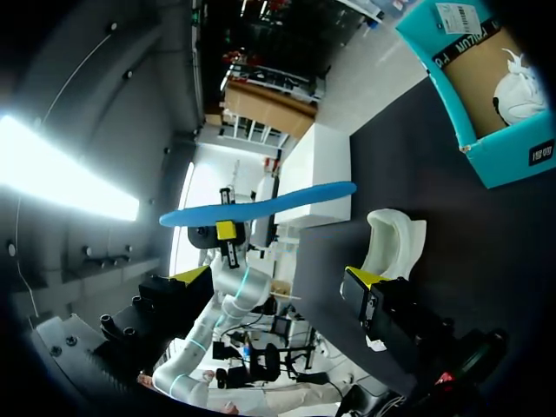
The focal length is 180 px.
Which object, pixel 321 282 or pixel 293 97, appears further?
pixel 293 97

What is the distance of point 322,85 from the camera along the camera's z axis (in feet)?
9.352

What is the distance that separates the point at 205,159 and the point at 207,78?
229.8 cm

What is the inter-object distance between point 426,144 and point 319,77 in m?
3.539

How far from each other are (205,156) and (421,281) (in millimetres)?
5399

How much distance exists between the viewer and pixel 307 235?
0.804 metres

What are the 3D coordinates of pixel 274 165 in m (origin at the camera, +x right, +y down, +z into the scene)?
(-0.128, -1.133, 5.193)

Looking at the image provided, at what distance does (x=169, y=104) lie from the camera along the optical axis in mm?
3391

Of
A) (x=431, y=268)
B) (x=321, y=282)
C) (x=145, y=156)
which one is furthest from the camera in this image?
(x=145, y=156)

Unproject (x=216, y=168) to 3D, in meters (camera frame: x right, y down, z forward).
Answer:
(-1.751, -1.034, 4.878)

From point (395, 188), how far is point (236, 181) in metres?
4.803

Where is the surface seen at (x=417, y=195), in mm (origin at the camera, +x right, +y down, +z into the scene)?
(286, -21, 303)

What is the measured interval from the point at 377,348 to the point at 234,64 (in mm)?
3695

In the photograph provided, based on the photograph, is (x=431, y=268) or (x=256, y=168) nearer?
(x=431, y=268)

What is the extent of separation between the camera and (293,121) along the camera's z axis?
10.952 feet

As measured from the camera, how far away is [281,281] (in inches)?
116.65

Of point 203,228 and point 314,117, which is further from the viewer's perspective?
point 314,117

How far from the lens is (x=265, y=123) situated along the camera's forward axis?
11.938 feet

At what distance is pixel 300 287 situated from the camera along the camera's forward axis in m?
0.770

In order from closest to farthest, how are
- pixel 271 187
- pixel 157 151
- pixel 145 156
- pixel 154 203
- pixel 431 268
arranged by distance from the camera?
pixel 431 268, pixel 271 187, pixel 145 156, pixel 157 151, pixel 154 203

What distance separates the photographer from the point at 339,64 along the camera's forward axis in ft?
7.727

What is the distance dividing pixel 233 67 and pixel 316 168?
10.654 feet

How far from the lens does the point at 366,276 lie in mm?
91
